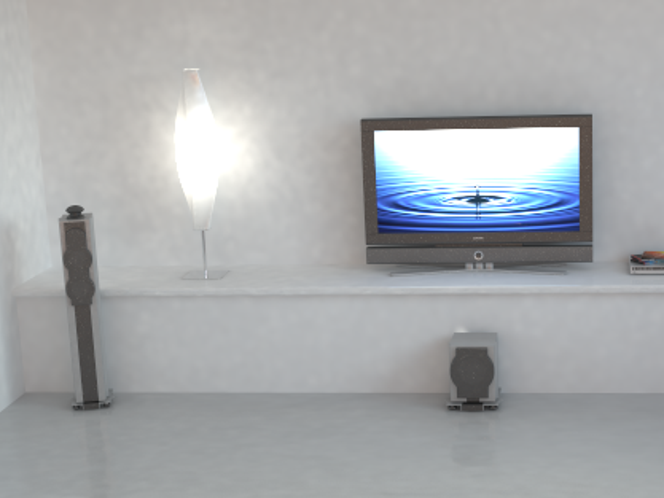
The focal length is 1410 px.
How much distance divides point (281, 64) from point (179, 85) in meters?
0.65

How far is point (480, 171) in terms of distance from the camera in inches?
326

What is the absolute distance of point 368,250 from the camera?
8497mm

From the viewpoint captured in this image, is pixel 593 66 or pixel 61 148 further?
pixel 61 148

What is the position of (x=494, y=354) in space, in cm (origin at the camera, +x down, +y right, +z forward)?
(58, 90, 779)

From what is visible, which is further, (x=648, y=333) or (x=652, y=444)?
(x=648, y=333)

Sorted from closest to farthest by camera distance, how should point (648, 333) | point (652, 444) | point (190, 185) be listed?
point (652, 444) → point (648, 333) → point (190, 185)

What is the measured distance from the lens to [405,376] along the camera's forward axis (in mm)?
8252

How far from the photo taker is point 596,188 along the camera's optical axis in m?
8.43

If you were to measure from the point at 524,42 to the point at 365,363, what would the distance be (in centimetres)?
212

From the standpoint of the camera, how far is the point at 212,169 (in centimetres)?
848

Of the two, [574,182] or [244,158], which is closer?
[574,182]

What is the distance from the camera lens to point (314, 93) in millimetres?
8612

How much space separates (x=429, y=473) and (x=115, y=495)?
1.53 meters

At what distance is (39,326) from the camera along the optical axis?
8.58 meters

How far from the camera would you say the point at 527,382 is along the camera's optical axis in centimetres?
813

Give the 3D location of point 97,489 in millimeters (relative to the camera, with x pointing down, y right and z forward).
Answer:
(1180, -1143, 6977)

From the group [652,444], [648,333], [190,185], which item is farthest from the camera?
[190,185]

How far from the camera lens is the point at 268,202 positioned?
28.9ft

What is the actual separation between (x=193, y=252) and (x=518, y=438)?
2.62 metres

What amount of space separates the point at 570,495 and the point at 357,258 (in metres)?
2.67

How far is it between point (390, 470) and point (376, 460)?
165mm

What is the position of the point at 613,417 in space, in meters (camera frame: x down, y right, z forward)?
(0.92, 1.54, 7.62)
